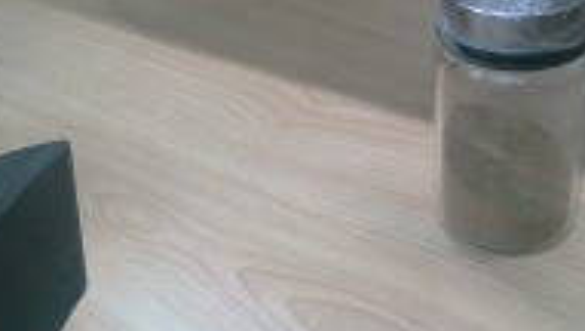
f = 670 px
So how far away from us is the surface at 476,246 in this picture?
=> It's roughly 30.5 centimetres from the lens.
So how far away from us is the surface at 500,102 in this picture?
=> It's roughly 25.2 centimetres from the lens.
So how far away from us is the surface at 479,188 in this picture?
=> It's roughly 28.1 centimetres from the lens.
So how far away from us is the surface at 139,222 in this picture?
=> It's roughly 36.9 centimetres from the lens.
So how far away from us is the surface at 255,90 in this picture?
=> It's roughly 46.3 centimetres from the lens.
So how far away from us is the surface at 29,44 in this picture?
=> It's roughly 59.2 centimetres from the lens.
